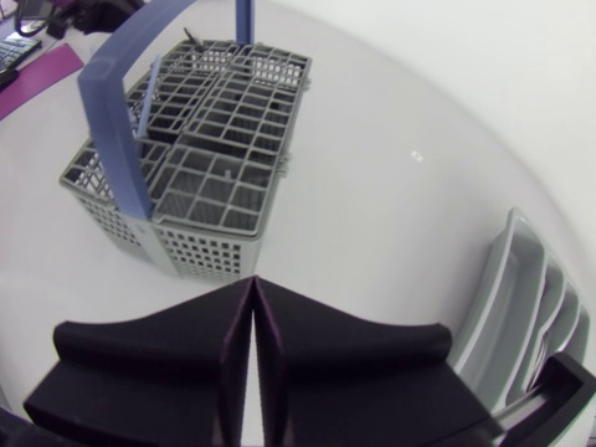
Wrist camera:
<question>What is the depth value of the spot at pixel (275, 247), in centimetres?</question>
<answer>28.0</answer>
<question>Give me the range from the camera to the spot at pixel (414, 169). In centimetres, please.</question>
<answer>37.6</answer>
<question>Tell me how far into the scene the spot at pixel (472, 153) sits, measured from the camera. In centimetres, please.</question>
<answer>43.5</answer>
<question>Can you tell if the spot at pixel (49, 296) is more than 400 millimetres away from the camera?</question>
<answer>no</answer>
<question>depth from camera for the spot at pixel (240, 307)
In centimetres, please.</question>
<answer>7.0</answer>
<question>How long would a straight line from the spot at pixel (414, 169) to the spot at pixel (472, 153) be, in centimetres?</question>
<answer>17.3</answer>
